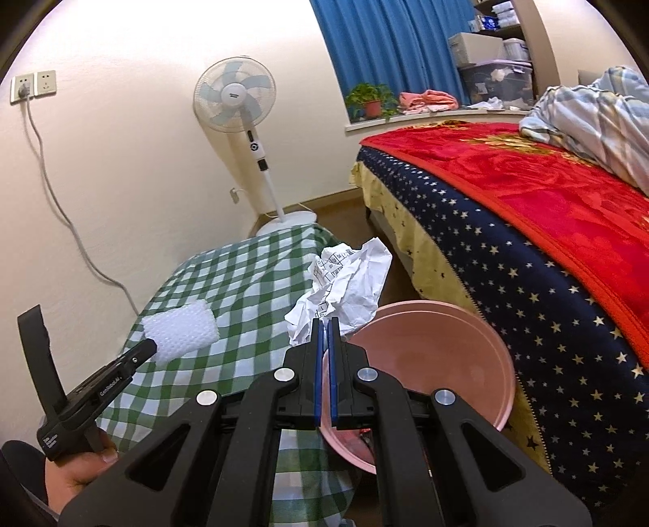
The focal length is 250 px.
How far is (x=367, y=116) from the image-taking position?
1.590 meters

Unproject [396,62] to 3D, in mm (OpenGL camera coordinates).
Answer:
(650, 1823, -1601)

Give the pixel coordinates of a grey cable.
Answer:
(58, 204)

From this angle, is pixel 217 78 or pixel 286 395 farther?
pixel 217 78

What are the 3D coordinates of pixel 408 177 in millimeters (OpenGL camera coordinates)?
(181, 191, -491)

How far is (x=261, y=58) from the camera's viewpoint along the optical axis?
111.2 cm

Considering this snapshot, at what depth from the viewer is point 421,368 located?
15.09 inches

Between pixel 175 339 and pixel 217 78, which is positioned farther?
pixel 217 78

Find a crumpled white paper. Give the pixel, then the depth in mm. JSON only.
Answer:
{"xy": [345, 284], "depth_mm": 145}

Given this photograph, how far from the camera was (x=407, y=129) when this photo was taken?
0.926 meters

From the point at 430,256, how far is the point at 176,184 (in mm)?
898

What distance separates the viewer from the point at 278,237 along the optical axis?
62.7 centimetres

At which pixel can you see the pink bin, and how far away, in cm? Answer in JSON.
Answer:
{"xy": [426, 353], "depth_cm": 36.8}

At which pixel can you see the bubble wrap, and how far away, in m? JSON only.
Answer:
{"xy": [181, 330], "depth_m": 0.235}

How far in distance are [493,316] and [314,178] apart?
150.0 cm

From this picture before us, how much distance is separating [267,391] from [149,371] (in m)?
0.435

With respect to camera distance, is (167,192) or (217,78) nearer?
(167,192)

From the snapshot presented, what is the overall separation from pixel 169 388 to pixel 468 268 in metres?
0.491

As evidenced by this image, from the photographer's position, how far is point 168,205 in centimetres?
73.7

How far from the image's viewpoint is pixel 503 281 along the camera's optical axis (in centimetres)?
23.0

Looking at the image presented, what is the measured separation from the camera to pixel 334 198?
1.657m
